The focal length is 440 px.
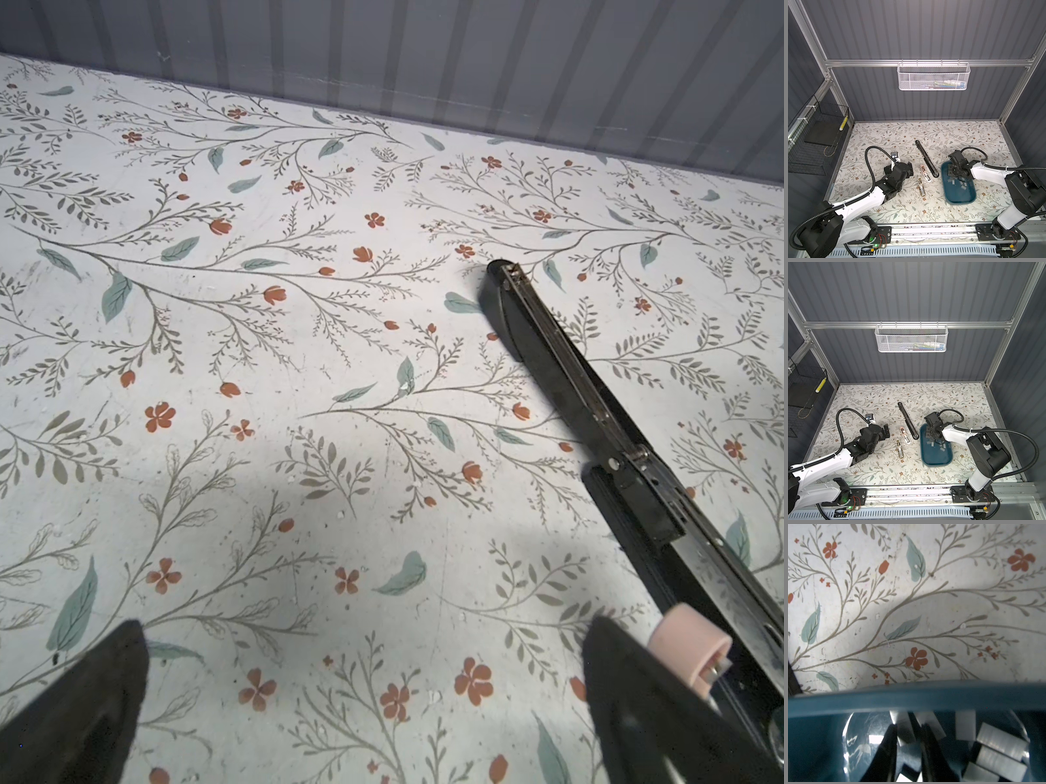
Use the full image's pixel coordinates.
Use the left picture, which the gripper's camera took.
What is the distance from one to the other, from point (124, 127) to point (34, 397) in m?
0.252

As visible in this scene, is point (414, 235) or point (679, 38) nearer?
point (414, 235)

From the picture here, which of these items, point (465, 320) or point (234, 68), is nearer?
point (465, 320)

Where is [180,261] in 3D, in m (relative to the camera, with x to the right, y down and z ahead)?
(-0.145, -0.083, 0.291)

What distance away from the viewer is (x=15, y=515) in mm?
195

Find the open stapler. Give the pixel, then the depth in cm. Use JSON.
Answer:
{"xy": [617, 434], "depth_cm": 24.7}

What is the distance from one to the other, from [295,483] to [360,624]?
71mm

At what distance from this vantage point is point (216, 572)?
19.9 centimetres

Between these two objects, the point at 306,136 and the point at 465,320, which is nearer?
the point at 465,320

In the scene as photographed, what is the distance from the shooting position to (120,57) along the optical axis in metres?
0.427

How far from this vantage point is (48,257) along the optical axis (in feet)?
0.901

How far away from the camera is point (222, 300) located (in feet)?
0.921

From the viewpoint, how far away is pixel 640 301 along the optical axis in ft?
1.148

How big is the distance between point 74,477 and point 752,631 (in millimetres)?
318

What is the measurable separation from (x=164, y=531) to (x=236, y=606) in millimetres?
49

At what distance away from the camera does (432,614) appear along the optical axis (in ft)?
0.681

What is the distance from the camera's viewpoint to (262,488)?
223mm

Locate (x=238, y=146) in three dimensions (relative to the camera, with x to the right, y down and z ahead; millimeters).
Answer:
(-134, -196, 368)
